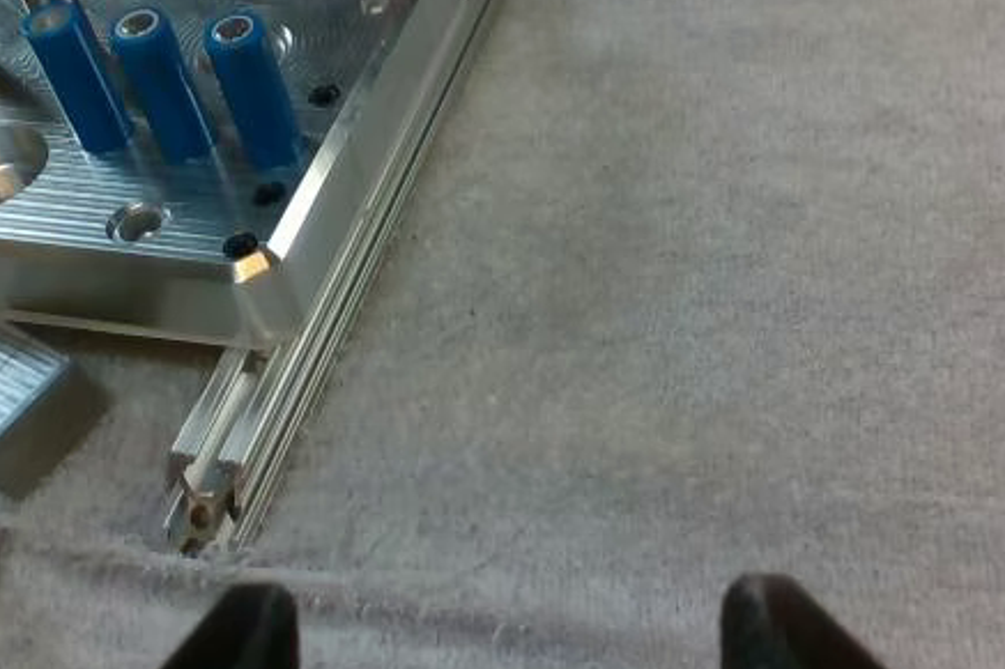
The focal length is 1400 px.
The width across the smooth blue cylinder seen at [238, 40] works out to 0.7 inches.
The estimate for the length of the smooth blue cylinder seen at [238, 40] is 1.9 inches.
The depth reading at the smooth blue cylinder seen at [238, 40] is 15.6 inches.
